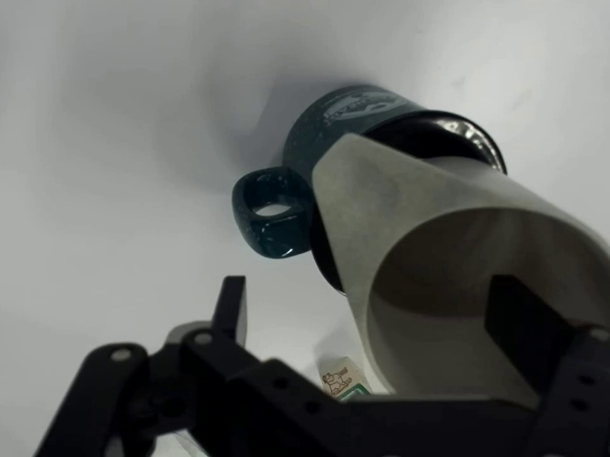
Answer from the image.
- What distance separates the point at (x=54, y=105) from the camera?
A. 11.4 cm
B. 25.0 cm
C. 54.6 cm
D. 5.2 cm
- B.
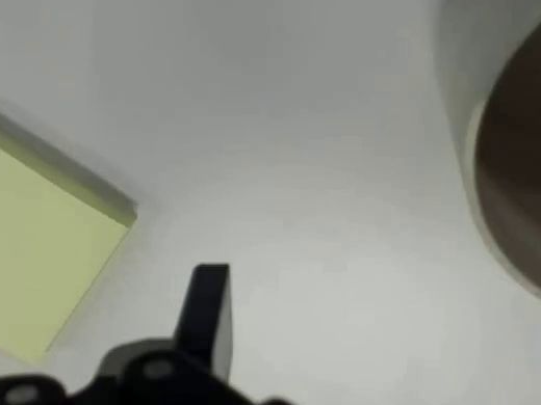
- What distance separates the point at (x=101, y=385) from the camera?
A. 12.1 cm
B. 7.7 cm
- A.
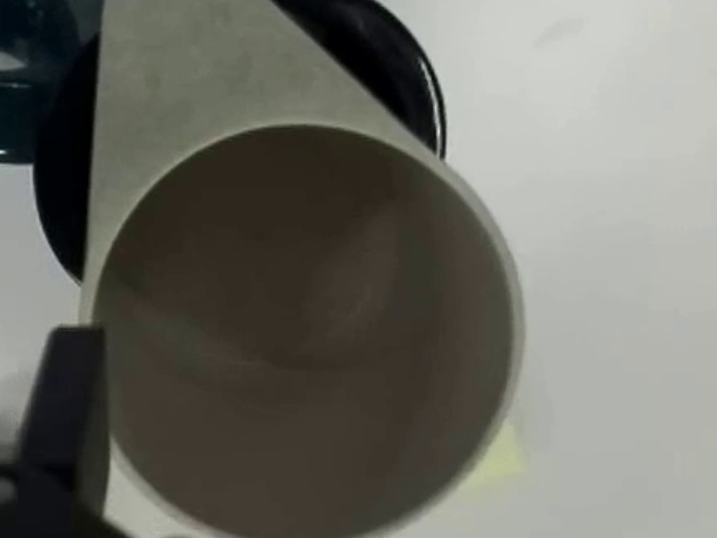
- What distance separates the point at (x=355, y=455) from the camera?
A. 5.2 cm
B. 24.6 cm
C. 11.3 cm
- B.
